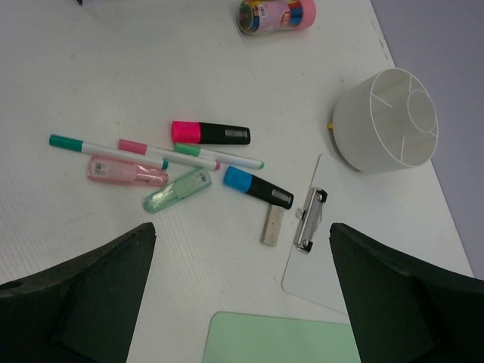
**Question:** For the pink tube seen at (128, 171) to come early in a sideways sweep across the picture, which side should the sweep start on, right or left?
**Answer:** left

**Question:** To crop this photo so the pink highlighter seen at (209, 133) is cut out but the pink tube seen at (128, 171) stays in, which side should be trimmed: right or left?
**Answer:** right

